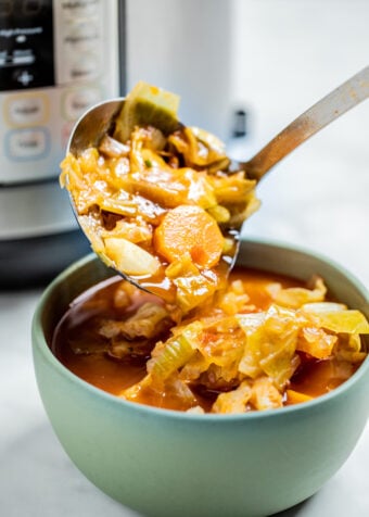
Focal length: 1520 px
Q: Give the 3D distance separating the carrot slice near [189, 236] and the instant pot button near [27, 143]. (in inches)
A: 4.8 inches
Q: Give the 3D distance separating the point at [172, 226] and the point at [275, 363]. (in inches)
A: 3.2 inches
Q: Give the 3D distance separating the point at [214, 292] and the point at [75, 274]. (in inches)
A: 2.7 inches
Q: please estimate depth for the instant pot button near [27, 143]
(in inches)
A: 29.6 inches
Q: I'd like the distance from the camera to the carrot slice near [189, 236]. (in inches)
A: 26.5 inches
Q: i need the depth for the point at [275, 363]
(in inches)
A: 25.1 inches
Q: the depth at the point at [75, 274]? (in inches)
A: 27.8 inches
